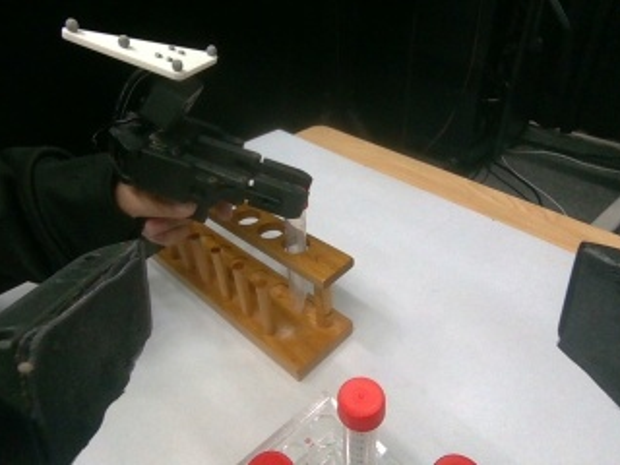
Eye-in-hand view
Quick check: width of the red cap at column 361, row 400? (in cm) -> To grasp the red cap at column 361, row 400, the gripper must open about 2.0 cm.
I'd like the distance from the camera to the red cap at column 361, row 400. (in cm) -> Measured from the camera, the red cap at column 361, row 400 is 18.1 cm away.
